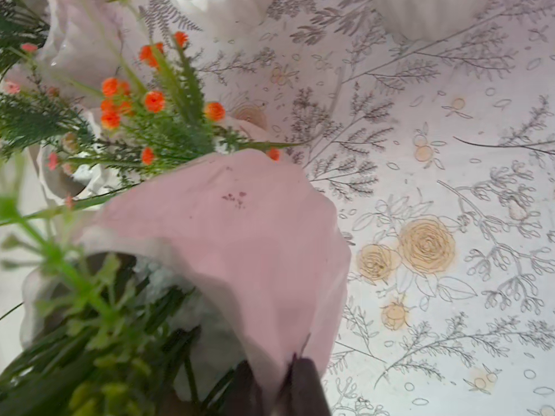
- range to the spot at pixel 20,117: 28.4 centimetres
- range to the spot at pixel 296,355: 9.8 centimetres
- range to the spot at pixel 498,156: 27.3 centimetres
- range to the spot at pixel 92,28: 37.8 centimetres
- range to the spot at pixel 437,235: 28.9 centimetres
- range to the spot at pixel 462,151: 28.2 centimetres
